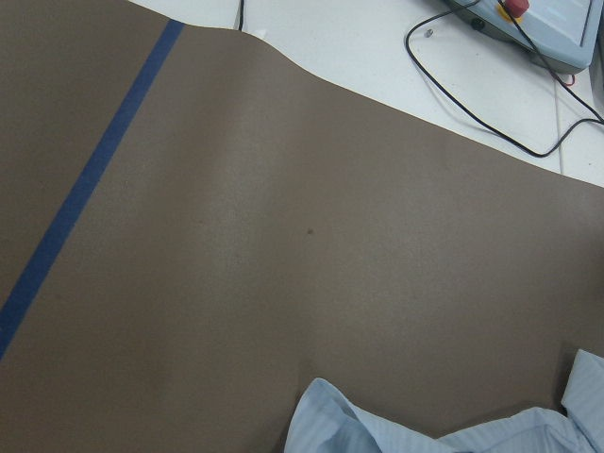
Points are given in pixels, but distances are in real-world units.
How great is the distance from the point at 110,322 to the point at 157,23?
19.3 centimetres

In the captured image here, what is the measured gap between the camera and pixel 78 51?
25.6cm

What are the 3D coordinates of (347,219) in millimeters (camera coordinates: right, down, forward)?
(27, -6, 263)

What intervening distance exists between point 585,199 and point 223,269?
0.279m

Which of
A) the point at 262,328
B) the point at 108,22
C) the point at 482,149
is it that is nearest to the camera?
the point at 262,328

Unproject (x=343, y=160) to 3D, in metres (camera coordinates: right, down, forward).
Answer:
(0.026, -0.044, 0.280)

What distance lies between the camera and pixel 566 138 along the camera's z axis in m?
0.524

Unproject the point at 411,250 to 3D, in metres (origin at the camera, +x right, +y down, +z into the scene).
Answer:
(0.067, 0.013, 0.267)

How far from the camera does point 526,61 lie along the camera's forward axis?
0.565 metres

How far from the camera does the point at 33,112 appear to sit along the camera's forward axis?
232mm

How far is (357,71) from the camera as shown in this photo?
1.542 feet

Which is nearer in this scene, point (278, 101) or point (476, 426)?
point (476, 426)

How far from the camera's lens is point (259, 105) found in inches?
10.98

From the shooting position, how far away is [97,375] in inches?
7.52

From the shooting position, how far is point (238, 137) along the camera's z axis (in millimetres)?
264

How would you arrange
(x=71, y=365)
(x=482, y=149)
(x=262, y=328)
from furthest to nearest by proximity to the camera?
(x=482, y=149)
(x=262, y=328)
(x=71, y=365)

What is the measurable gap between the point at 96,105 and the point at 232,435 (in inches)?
7.42

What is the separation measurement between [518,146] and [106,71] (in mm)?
429

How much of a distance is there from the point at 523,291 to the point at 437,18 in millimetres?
404

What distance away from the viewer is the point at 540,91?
1.796 feet

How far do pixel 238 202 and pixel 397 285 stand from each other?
0.338 ft

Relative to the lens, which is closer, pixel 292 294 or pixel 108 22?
pixel 292 294

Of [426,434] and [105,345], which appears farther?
[426,434]
